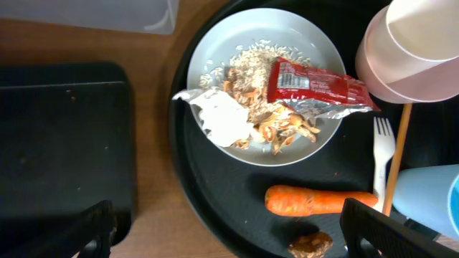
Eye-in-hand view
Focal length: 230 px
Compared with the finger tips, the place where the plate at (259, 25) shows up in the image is higher.
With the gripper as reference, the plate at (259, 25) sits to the right.
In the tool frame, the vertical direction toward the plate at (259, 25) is up.
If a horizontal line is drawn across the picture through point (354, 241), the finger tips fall above it.
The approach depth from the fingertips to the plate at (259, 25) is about 241 mm.
